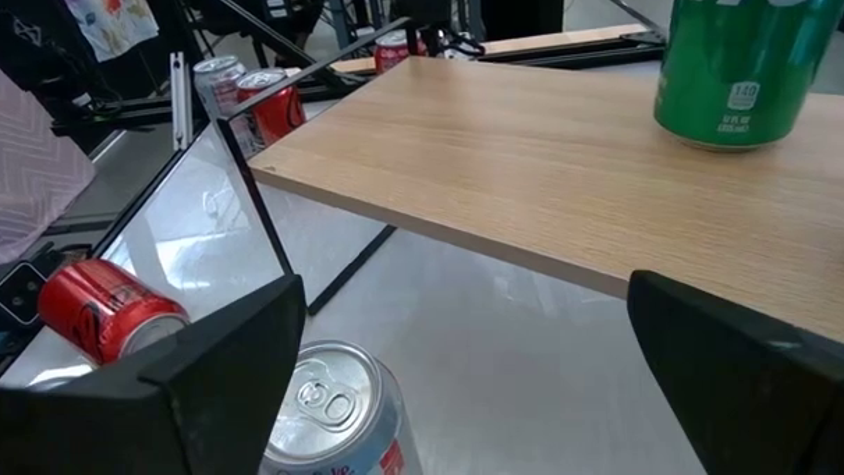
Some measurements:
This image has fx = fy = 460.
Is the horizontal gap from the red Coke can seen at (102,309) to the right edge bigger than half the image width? yes
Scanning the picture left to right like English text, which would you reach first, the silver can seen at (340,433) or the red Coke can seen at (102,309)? the red Coke can
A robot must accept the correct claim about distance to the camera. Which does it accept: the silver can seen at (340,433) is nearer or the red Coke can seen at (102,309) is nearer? the silver can is nearer
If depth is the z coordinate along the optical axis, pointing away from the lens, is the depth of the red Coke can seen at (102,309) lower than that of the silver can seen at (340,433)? no
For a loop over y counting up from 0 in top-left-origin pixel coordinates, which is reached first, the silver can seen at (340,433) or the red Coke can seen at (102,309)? the red Coke can
